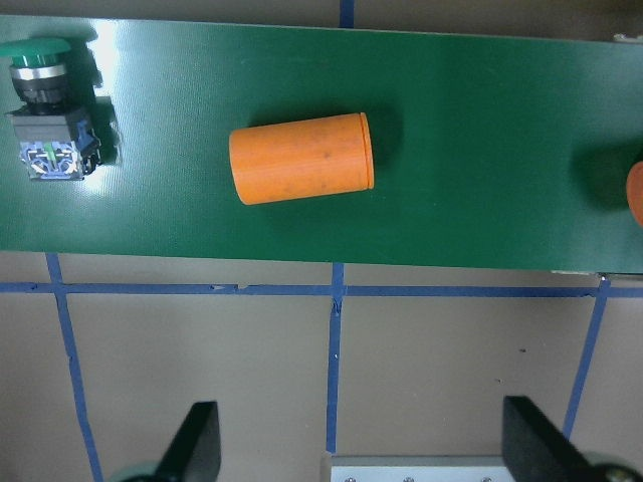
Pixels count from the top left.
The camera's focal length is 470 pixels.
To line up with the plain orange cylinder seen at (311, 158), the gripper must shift left.
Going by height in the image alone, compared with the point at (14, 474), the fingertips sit higher.
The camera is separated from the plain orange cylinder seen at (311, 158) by 26.3cm.
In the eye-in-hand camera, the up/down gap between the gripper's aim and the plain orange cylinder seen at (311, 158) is 9.2cm up.
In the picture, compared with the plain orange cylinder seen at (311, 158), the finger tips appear lower.
